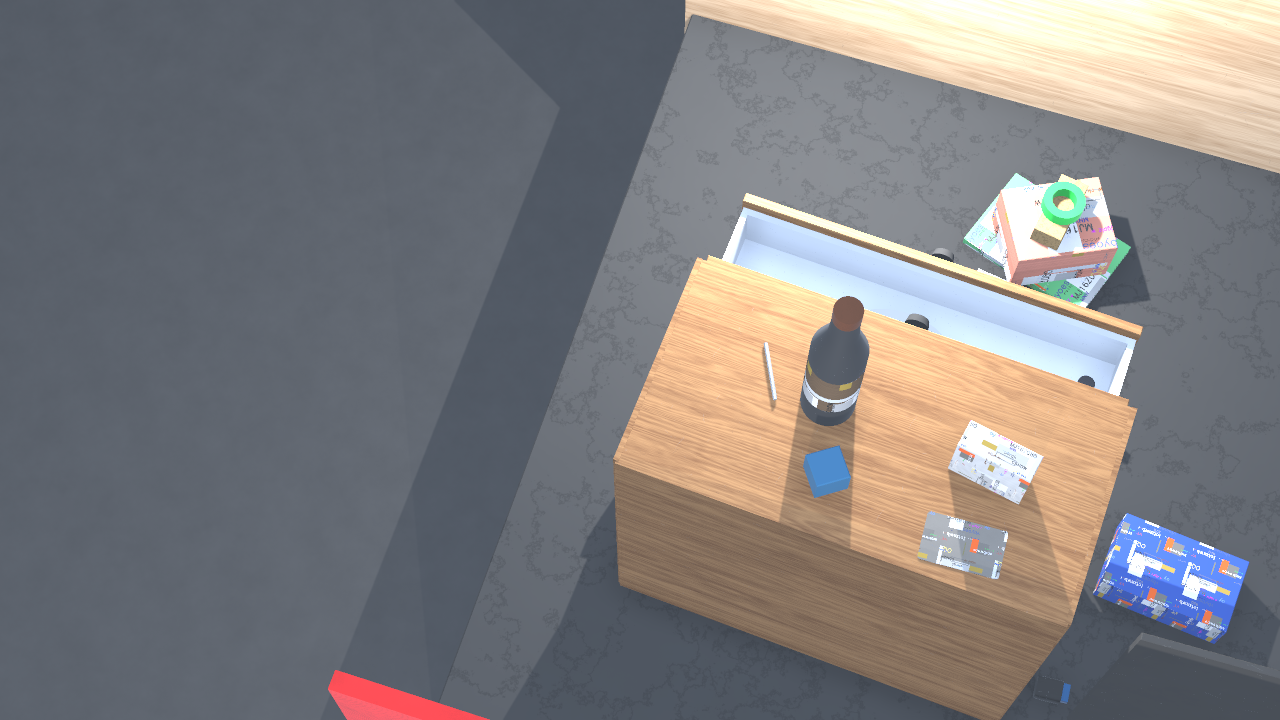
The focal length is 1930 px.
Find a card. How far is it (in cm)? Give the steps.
Location: (963, 545)
Opposite edges: (923, 534), (1002, 555)
Span in the image = √((1002 - 923)² + (555 - 534)²) = 82 px
Real span ≈ 8.4 cm
Depth = focal length × real span / span in the image = 1930 × 8.4 / 82 = 197.7 cm
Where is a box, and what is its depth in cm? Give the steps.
Location: (1171, 578)
Opposite edges: (1107, 553), (1235, 604)
Span in the image = √((1235 - 1107)² + (604 - 553)²) = 138 px
Real span ≈ 16.6 cm
Depth = focal length × real span / span in the image = 1930 × 16.6 / 138 = 232.2 cm
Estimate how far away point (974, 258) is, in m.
2.642
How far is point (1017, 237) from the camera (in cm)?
255.0
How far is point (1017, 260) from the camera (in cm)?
254.3
